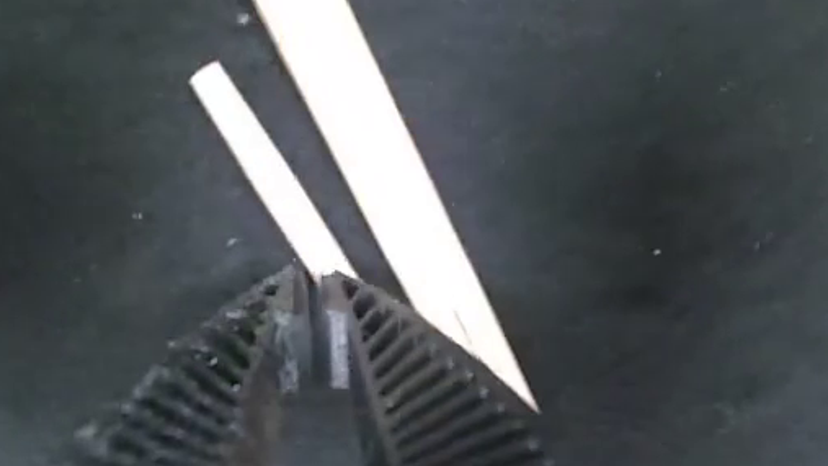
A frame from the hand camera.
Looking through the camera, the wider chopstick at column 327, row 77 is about 124 mm away.
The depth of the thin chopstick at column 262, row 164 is 131 mm.
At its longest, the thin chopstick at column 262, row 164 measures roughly 44 mm.
